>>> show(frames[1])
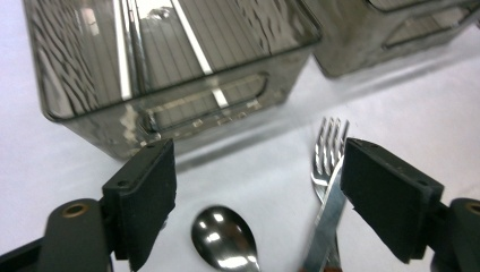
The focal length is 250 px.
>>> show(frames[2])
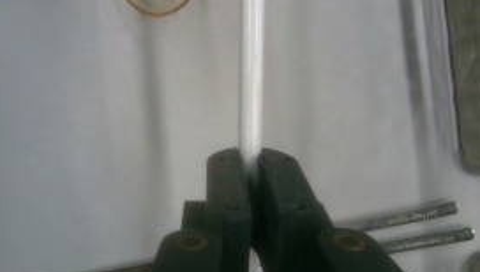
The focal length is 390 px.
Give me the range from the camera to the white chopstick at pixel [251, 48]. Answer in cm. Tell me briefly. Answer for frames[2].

I'd say 8.8 cm.

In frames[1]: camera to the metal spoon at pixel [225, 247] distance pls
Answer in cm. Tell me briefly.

The camera is 15.7 cm from the metal spoon at pixel [225, 247].

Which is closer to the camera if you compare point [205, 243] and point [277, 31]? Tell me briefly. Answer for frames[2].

Pretty sure it's point [205, 243].

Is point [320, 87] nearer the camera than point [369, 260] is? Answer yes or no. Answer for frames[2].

No

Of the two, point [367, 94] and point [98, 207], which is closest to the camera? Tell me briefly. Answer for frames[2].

That would be point [98, 207].

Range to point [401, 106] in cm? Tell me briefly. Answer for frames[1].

I'd say 21.9 cm.

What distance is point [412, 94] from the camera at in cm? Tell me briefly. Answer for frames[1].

Its depth is about 22.4 cm.

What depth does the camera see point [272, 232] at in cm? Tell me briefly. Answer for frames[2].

Close to 7.6 cm.

